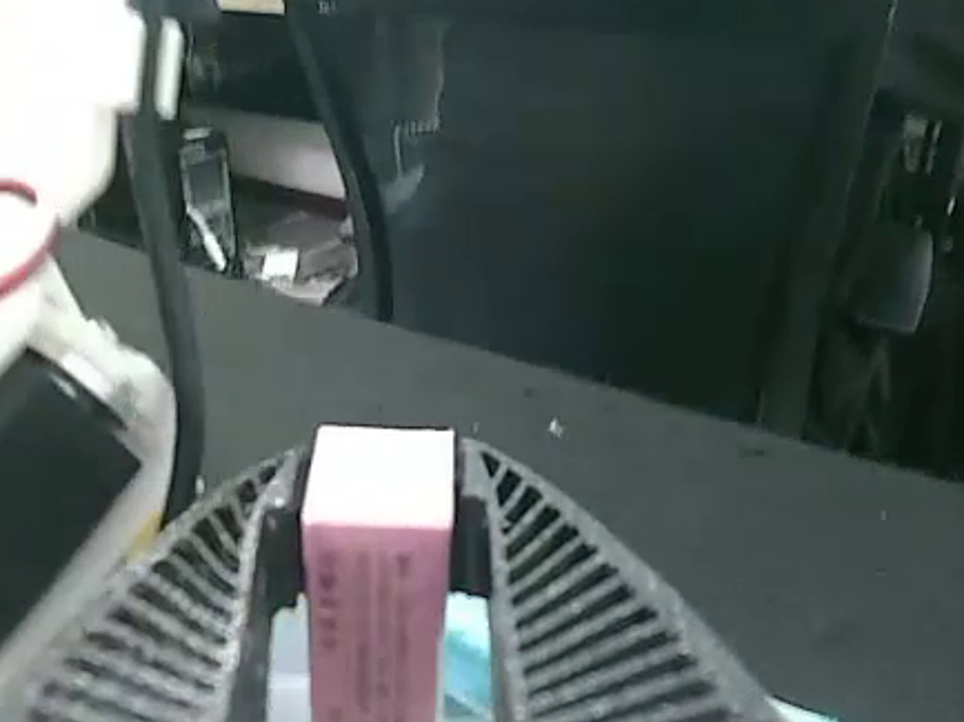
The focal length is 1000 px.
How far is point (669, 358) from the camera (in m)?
0.778
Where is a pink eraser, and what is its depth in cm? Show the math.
Position in the image: (374, 672)
Edges: (308, 632), (439, 639)
Span in pixels = sqrt((439 - 308)^2 + (639 - 632)^2) = 131 px
Physical span: about 1.6 cm
Distance = focal length * physical span / span in pixels = 1000 * 1.6 / 131 = 12.2 cm
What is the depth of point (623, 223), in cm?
73.4
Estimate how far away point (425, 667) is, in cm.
12.9
